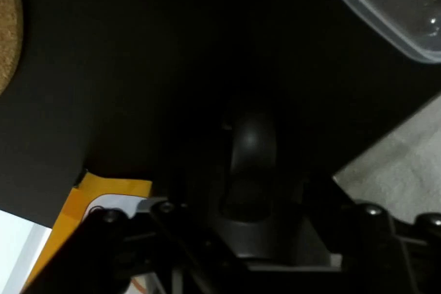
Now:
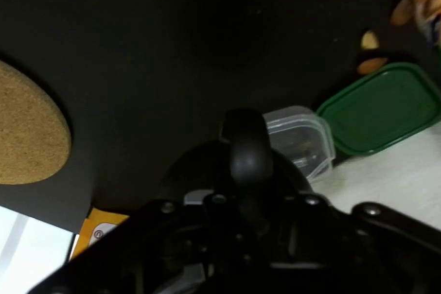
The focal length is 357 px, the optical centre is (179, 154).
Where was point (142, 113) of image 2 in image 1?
out of view
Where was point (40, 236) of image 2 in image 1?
hidden
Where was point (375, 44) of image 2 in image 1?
out of view
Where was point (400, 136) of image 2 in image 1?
out of view
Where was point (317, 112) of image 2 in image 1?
out of view
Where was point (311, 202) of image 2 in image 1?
on the gripper
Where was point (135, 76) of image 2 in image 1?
out of view
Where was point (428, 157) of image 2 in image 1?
out of view
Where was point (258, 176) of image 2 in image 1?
moved
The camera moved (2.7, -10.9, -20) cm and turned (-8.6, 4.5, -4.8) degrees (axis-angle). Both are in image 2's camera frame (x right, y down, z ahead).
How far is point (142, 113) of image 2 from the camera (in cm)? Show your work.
In image 1: out of view, so can't triangulate
Depth: about 33.5 cm
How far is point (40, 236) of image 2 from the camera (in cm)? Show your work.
In image 1: hidden, so can't triangulate
Depth: about 100.9 cm
